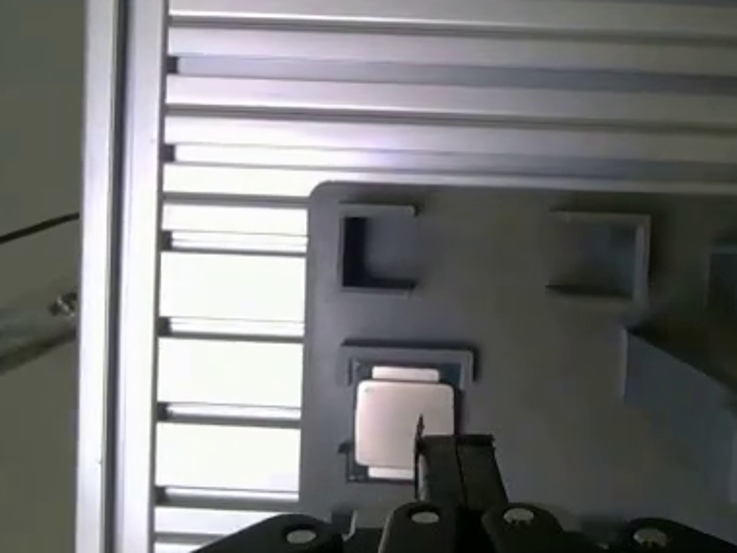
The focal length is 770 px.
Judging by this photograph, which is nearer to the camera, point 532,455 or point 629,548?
point 629,548

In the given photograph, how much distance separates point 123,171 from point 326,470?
16.5cm

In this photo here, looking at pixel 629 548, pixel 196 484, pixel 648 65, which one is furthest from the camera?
pixel 196 484

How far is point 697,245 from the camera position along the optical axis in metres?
0.335

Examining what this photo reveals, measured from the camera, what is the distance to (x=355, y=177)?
346 millimetres

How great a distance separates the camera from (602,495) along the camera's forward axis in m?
0.347

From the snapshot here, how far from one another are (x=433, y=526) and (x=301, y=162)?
25.3 cm

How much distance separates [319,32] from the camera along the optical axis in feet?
1.117

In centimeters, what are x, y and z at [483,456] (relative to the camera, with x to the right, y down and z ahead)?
(2.2, 3.4, 14.8)

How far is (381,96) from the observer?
13.46 inches

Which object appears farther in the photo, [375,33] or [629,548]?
[375,33]

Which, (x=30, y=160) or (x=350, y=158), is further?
(x=30, y=160)

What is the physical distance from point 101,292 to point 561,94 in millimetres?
227

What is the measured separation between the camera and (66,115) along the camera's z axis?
118.4 cm

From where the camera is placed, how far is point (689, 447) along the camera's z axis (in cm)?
25.4

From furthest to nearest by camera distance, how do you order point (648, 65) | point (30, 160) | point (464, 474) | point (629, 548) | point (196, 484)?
point (30, 160)
point (196, 484)
point (648, 65)
point (464, 474)
point (629, 548)

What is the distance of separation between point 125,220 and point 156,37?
85 mm

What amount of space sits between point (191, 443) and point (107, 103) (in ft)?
0.525

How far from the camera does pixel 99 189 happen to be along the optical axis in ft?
1.150

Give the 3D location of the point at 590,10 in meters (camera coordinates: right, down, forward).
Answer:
(0.100, -0.119, 0.333)

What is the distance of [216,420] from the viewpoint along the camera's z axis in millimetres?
362

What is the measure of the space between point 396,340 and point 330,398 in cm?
4.0

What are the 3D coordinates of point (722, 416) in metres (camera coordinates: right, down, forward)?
(0.102, 0.040, 0.218)
